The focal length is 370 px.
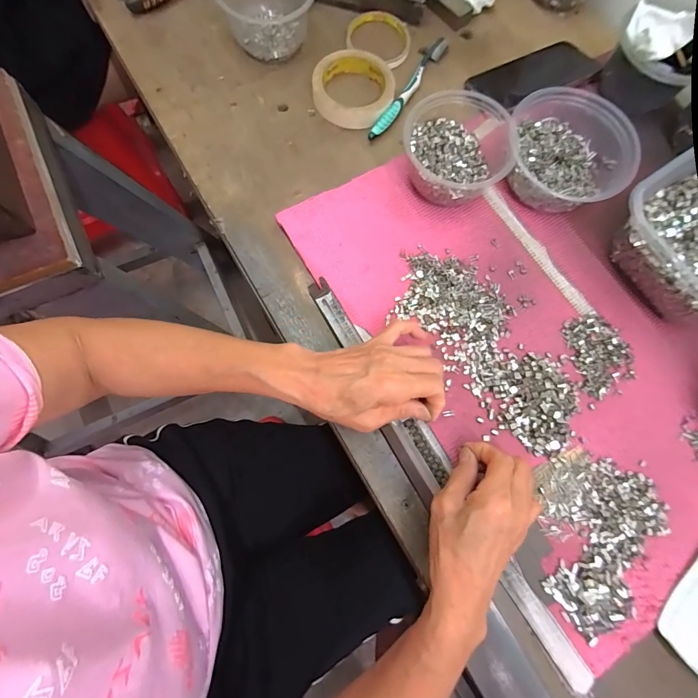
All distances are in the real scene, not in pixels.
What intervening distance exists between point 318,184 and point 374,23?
0.260m

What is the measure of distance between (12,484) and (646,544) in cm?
50.7

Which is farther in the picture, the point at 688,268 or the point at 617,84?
the point at 617,84

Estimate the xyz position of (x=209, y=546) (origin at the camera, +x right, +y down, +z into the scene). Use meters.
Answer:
(-0.151, 0.216, 0.405)

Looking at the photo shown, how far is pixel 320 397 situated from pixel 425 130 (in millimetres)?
304

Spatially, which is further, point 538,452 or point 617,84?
point 617,84

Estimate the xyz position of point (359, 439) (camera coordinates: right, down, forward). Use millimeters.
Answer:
(11, 90, 368)

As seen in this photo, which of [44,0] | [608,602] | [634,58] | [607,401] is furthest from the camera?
[44,0]

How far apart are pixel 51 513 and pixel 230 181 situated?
355 mm

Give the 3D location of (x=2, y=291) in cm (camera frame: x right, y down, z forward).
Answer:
(-39.7, -6.6, 43.1)

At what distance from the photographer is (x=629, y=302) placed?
0.404m

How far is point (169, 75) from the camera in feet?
1.498

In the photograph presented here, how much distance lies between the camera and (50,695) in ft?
0.586

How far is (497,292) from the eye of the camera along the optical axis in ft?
1.298

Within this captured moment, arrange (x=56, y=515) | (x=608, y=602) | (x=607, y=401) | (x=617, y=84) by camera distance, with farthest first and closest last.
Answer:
(x=617, y=84), (x=607, y=401), (x=608, y=602), (x=56, y=515)

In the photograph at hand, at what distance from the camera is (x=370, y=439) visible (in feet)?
1.208

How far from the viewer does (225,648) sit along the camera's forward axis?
0.432m

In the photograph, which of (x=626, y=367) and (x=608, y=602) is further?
(x=626, y=367)

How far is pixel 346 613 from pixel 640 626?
31.3 cm

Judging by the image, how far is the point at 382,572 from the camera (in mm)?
487

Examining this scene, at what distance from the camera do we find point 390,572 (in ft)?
1.587

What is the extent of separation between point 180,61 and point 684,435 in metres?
0.708

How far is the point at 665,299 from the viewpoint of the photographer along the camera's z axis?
14.48 inches
